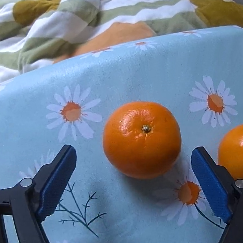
<question>Please give distance of the bigger-looking orange seen at x=141, y=139 from the daisy-print tablecloth seen at x=107, y=239.</question>
<answer>In the real scene, the bigger-looking orange seen at x=141, y=139 and the daisy-print tablecloth seen at x=107, y=239 are separated by 9.8 cm, point to point.</answer>
<question>Please give distance of the point at x=78, y=128 from the point at x=34, y=174.</question>
<answer>In the real scene, the point at x=78, y=128 and the point at x=34, y=174 are separated by 6.1 cm, point to point.</answer>
<question>Please give distance of the point at x=14, y=128 from the point at x=16, y=122.</question>
<answer>In the real scene, the point at x=14, y=128 and the point at x=16, y=122 are separated by 0.7 cm, point to point.</answer>
<question>Please give distance of the point at x=162, y=15 from the point at x=190, y=143.</question>
<answer>In the real scene, the point at x=162, y=15 and the point at x=190, y=143 are separated by 38.0 cm, point to point.</answer>
<question>In this picture, how far from the camera is the bigger-looking orange seen at x=141, y=139?</question>
<answer>The distance from the camera to the bigger-looking orange seen at x=141, y=139 is 10.8 cm.</answer>
<question>Please report the distance between the lens and the point at x=16, y=122.</question>
<answer>Seen from the camera, the point at x=16, y=122 lies at a depth of 15.2 cm.</answer>
